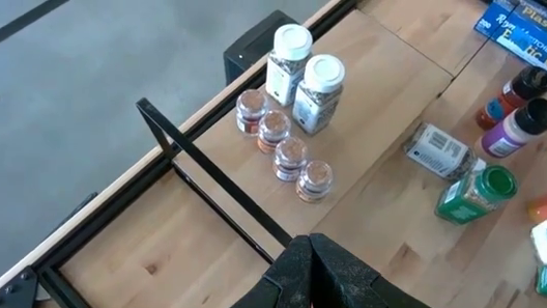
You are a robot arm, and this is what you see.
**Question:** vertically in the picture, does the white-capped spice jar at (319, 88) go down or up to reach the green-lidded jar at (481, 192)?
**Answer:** down

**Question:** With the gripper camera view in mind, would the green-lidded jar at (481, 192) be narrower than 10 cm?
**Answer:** yes

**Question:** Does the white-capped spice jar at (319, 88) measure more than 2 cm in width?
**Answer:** yes

